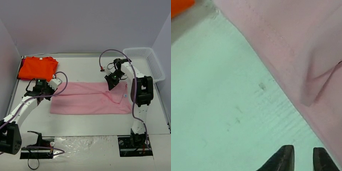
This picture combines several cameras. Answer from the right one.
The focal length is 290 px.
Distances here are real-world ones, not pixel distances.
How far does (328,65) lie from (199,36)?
0.12m

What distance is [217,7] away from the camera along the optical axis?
0.26 metres

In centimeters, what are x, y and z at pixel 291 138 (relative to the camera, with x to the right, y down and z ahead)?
(2.9, 4.4, 23.7)

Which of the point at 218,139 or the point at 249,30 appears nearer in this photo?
the point at 249,30

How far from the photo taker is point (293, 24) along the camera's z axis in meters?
0.23

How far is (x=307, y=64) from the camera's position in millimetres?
226

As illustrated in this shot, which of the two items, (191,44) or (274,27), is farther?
(191,44)

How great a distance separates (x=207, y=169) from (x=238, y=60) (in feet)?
0.34

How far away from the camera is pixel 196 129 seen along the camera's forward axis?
0.27 meters

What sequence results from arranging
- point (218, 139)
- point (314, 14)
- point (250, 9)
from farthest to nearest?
1. point (218, 139)
2. point (250, 9)
3. point (314, 14)

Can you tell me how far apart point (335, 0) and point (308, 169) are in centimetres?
13.5

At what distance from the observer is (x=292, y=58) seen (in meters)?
0.23

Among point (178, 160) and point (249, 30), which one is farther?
point (178, 160)

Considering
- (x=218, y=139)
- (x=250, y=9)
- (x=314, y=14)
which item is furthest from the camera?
(x=218, y=139)

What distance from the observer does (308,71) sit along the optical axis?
0.23m

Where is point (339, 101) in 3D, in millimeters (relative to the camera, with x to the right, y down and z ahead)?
(64, 12, 218)

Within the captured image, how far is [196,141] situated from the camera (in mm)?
275

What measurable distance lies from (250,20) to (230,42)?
2.6 cm

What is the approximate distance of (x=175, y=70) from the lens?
28.0 centimetres

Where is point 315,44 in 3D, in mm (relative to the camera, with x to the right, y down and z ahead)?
(45, -31, 220)

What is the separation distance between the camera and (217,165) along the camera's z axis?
268mm

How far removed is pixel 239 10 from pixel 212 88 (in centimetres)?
7.0
